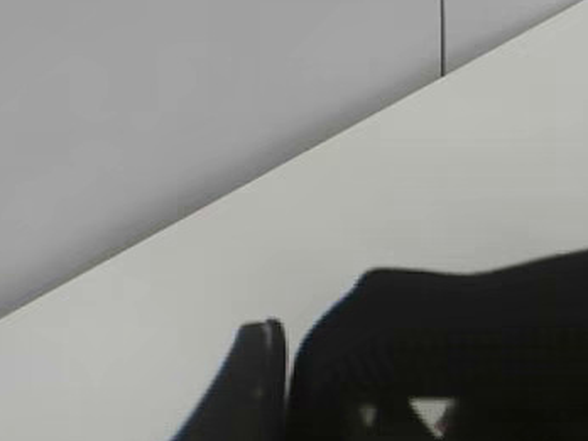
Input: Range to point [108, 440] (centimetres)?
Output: About 35.8 centimetres
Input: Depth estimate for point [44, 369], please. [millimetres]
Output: About 392 millimetres
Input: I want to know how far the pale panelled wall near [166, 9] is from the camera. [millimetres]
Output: About 413 millimetres
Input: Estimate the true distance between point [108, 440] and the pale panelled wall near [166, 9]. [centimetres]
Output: About 20.6 centimetres
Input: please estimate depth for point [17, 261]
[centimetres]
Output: About 43.2 centimetres
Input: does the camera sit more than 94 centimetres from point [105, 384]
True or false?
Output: False
